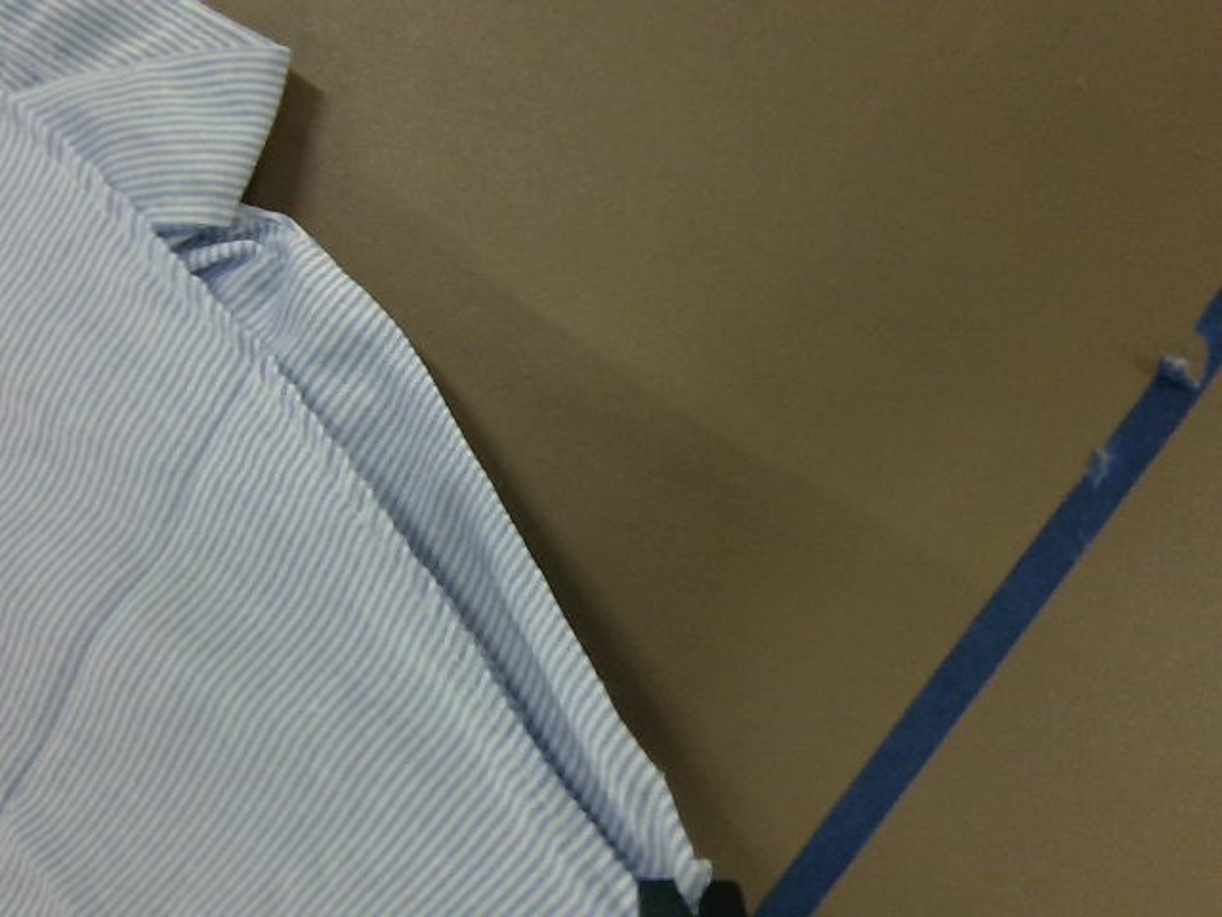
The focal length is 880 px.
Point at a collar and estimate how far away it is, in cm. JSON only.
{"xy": [163, 90], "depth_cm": 21.1}
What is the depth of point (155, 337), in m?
0.203
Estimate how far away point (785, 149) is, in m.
0.204
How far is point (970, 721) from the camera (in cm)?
19.3
